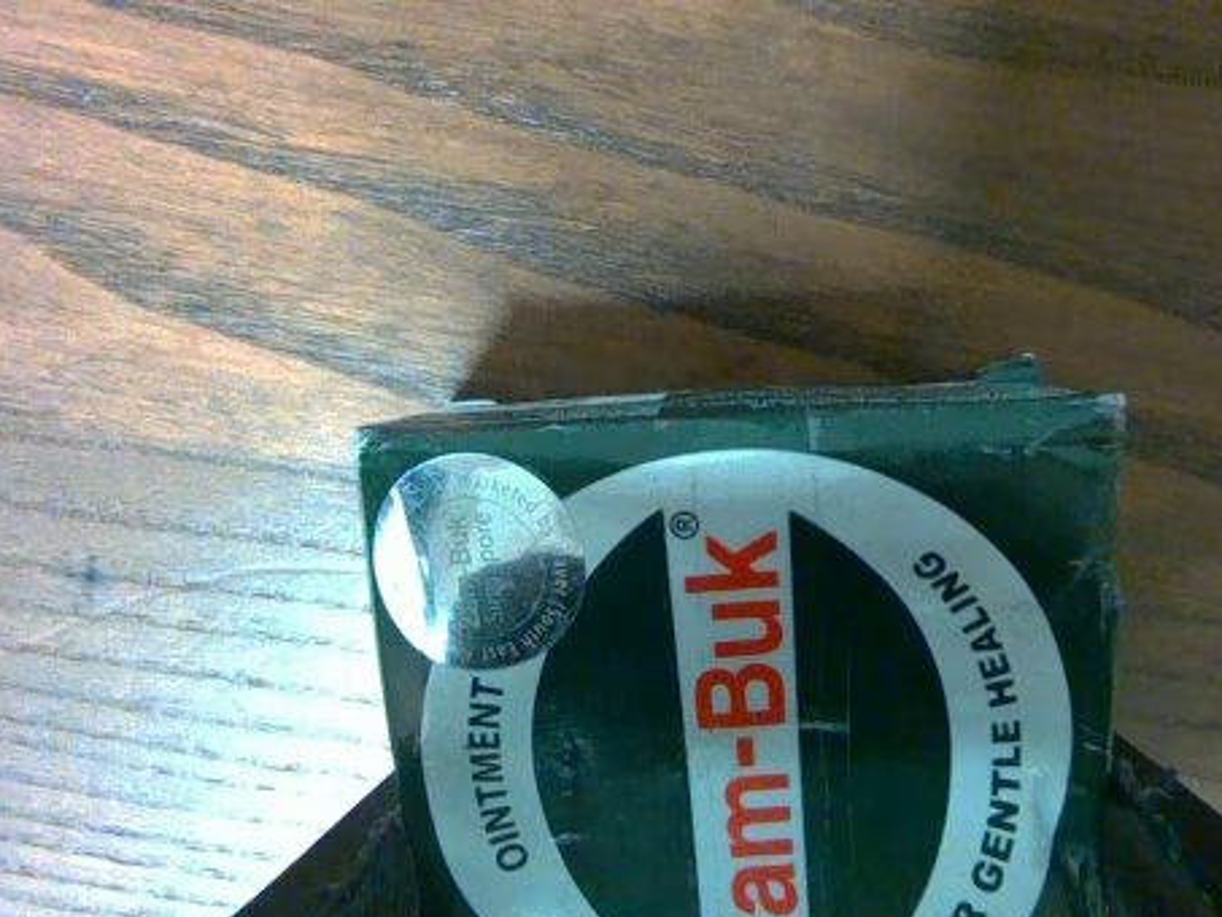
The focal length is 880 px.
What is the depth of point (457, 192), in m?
0.091
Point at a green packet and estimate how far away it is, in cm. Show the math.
Pixel: (748, 597)
Edges: (384, 673), (1113, 662)
Apparent size = √((1113 - 384)² + (673 - 662)²) = 729 px
Real size ≈ 6.0 cm
Distance = focal length · real size / apparent size = 880 · 6.0 / 729 = 7.2 cm
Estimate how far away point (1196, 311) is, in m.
0.092
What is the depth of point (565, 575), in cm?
7.1
